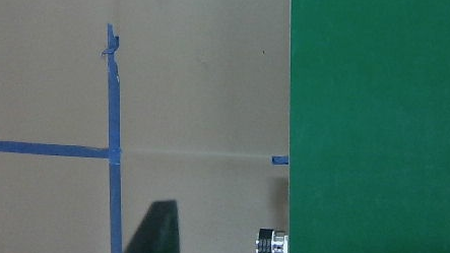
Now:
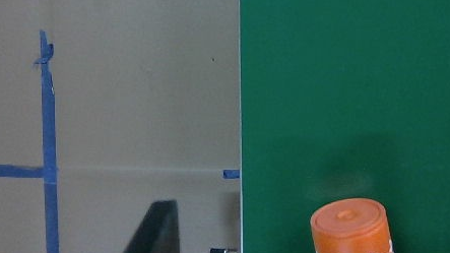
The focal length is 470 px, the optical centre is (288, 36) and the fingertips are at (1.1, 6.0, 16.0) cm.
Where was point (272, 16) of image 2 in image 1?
[320, 14]
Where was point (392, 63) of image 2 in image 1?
[435, 61]
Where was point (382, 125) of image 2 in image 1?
[424, 121]
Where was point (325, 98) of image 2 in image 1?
[369, 93]
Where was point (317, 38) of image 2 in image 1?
[362, 36]
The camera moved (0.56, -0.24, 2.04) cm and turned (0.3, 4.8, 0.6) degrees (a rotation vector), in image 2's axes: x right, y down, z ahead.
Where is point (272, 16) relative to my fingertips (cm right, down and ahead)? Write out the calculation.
Match in image 1: (320, 14)
Lens distortion: small
With the camera's turn undone = (320, 14) rotated by (-0.3, -4.8, -0.6) degrees = (280, 16)
Parallax in x = 280 - 272 = 8 px, too small to triangulate
Estimated depth ≈ 28.8 cm
Right of the camera = (x - centre x) * depth / focal length = (272 - 288) * 28.8 / 470 = -1.0 cm
Down from the camera = (y - centre y) * depth / focal length = (16 - 36) * 28.8 / 470 = -1.2 cm
From the fingertips = (right, down, depth) - fingertips = (-1.0, -1.2, 28.8) - (1.1, 6.0, 16.0) = (-2.1, -7.2, 12.8) cm
Between the fingers? no
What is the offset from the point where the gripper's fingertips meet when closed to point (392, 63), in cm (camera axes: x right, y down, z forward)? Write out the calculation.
Match in image 1: (435, 61)
Lens distortion: small
With the camera's turn undone = (435, 61) rotated by (-0.3, -4.8, -0.6) degrees = (393, 62)
Parallax in x = 393 - 392 = 1 px, too small to triangulate
Estimated depth ≈ 29.1 cm
Right of the camera = (x - centre x) * depth / focal length = (392 - 288) * 29.1 / 470 = 6.4 cm
Down from the camera = (y - centre y) * depth / focal length = (63 - 36) * 29.1 / 470 = 1.7 cm
From the fingertips = (right, down, depth) - fingertips = (6.4, 1.7, 29.1) - (1.1, 6.0, 16.0) = (5.3, -4.3, 13.1) cm
Between the fingers? no
